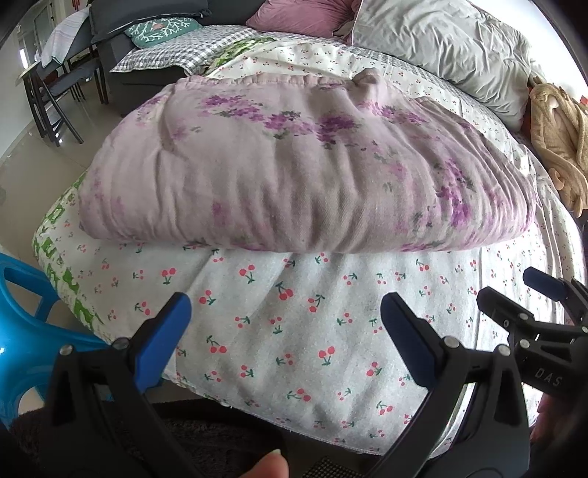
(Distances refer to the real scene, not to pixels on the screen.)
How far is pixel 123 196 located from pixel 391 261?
239mm

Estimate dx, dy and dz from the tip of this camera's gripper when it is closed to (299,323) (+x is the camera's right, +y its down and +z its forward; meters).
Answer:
(0.011, 0.033, 0.033)

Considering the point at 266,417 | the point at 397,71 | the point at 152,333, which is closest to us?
the point at 152,333

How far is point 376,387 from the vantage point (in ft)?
0.445

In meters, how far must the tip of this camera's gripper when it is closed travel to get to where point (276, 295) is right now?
0.046

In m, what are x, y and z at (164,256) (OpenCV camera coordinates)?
(-0.110, 0.019, 0.182)

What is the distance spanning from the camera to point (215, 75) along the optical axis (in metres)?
0.408

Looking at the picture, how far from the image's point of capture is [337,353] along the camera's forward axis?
151 mm

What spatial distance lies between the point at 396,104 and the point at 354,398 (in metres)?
0.308

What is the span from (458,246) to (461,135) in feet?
0.475

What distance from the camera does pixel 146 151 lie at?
0.157m

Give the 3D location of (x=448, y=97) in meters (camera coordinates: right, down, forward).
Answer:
(0.390, -0.328, 0.354)

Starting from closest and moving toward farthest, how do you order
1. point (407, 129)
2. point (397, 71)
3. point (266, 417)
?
point (266, 417), point (407, 129), point (397, 71)

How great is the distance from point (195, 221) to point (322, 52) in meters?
0.502

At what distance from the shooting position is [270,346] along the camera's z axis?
15.3cm

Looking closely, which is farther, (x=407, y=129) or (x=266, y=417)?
(x=407, y=129)

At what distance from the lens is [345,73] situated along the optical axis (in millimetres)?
388

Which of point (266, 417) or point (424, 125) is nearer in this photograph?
point (266, 417)

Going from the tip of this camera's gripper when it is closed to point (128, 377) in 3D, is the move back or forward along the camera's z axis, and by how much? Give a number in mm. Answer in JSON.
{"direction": "back", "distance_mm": 86}

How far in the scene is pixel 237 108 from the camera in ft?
0.621

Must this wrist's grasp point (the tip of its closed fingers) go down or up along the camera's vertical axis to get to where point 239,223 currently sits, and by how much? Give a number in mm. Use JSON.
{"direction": "up", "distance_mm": 42}

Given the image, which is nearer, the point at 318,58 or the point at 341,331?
the point at 341,331

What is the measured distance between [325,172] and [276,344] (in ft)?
0.421

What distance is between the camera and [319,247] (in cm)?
16.0

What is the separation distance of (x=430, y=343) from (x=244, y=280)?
147mm

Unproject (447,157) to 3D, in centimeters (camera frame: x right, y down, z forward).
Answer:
(15.0, -7.2, 15.9)

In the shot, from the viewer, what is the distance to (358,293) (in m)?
0.176
